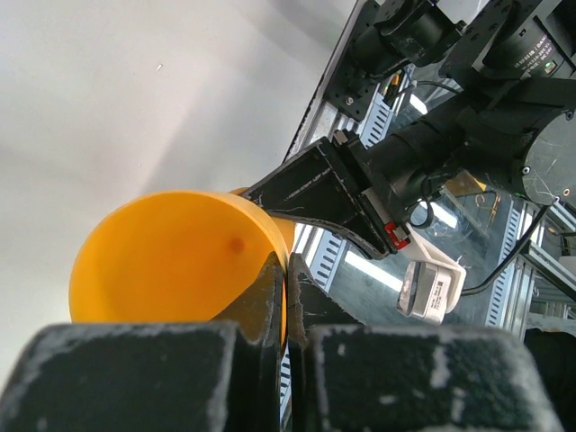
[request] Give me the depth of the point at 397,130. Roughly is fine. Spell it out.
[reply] eleven inches
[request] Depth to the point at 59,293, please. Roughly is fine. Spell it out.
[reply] thirteen inches
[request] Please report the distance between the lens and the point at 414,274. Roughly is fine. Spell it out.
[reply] ten inches
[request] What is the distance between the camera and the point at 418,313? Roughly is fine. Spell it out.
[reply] ten inches
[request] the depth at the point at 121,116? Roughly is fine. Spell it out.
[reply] fourteen inches
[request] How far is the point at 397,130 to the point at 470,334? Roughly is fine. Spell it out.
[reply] ten inches
